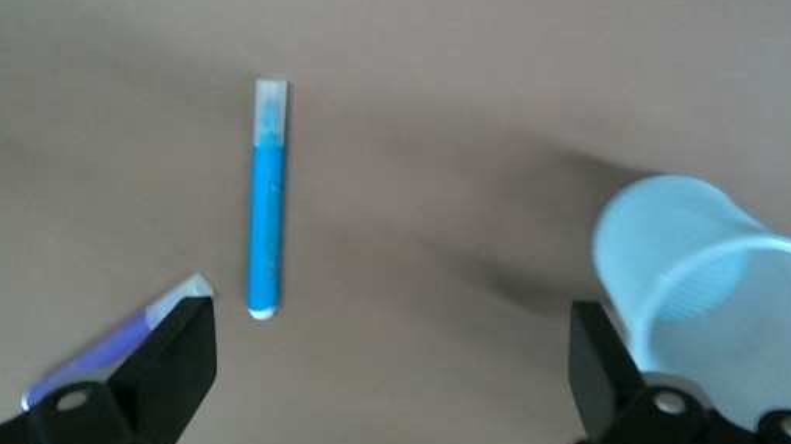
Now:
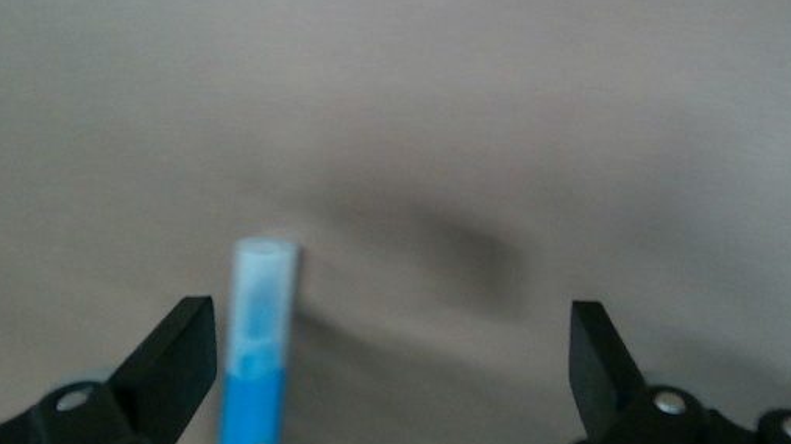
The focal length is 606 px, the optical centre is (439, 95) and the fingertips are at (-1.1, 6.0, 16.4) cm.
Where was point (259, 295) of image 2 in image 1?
[268, 105]
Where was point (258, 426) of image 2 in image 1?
[271, 174]
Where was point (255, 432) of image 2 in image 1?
[269, 177]
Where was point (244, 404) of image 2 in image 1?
[263, 162]
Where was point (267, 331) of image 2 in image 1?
[273, 123]
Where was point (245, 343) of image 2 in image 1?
[261, 130]
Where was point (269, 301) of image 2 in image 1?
[273, 109]
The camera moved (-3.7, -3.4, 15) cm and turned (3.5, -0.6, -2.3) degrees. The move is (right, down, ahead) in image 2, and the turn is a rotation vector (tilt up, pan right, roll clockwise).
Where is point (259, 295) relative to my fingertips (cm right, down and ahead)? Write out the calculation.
In image 1: (268, 105)
Lens distortion: small
With the camera's turn undone = (268, 105) rotated by (-3.5, 0.6, 2.3) degrees = (273, 135)
Disparity in y = 135 - 295 = -160 px
Pixels from centre = 135 - 95 = 40 px
Depth = (focal length * move down - pixels from centre * move ahead) / disparity = (606 * (-3.4) - 40 * 15) / (-160) = (-2060.4 - 600) / (-160) = -2660.4 / (-160) = 16.6 cm
Right of the camera = (x - centre x) * depth / focal length = (259 - 439) * 16.6 / 606 = -4.9 cm
Down from the camera = (y - centre y) * depth / focal length = (295 - 95) * 16.6 / 606 = 5.5 cm
Offset = (right, down, depth) - fingertips = (-4.9, 5.5, 16.6) - (-1.1, 6.0, 16.4) = (-3.8, -0.5, 0.2) cm
Between the fingers? maybe
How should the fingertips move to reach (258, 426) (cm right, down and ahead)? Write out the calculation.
In image 1: (271, 174)
Lens distortion: small
With the camera's turn undone = (271, 174) rotated by (-3.5, 0.6, 2.3) degrees = (272, 205)
Disparity in y = 205 - 426 = -221 px
Pixels from centre = 205 - 95 = 110 px
Depth = (focal length * move down - pixels from centre * move ahead) / disparity = (606 * (-3.4) - 110 * 15) / (-221) = (-2060.4 - 1650) / (-221) = -3710.4 / (-221) = 16.8 cm
Right of the camera = (x - centre x) * depth / focal length = (258 - 439) * 16.8 / 606 = -5.0 cm
Down from the camera = (y - centre y) * depth / focal length = (426 - 95) * 16.8 / 606 = 9.2 cm
Offset = (right, down, depth) - fingertips = (-5.0, 9.2, 16.8) - (-1.1, 6.0, 16.4) = (-3.9, 3.2, 0.4) cm
Between the fingers? no
